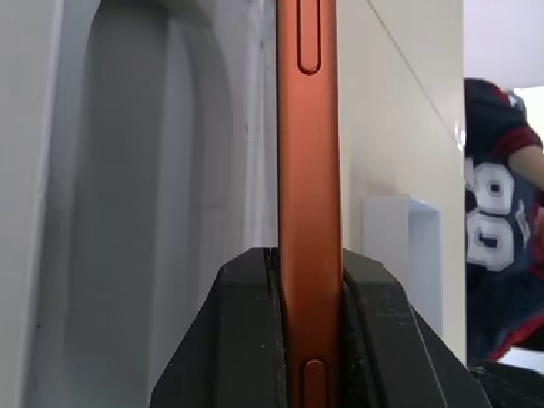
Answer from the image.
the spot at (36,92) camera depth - 0.105 m
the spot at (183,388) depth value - 0.063 m
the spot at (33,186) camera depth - 0.102 m
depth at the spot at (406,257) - 0.323 m
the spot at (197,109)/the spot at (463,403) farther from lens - The spot at (197,109)
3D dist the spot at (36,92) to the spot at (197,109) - 0.070 m
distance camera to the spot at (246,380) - 0.061 m
